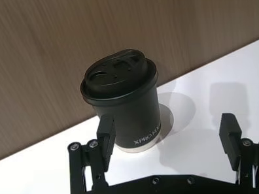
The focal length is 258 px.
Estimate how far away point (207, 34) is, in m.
0.441
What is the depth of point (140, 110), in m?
0.281
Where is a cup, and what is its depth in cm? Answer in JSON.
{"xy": [121, 101], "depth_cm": 26.1}
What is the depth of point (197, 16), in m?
0.419
